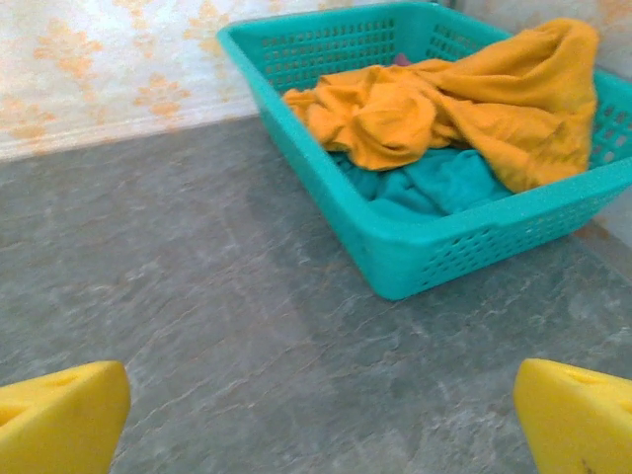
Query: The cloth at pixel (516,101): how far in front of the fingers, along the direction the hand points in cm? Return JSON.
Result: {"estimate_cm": 25.5}
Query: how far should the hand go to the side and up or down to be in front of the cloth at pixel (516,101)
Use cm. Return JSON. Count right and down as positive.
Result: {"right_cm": 15.8, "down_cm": -3.4}
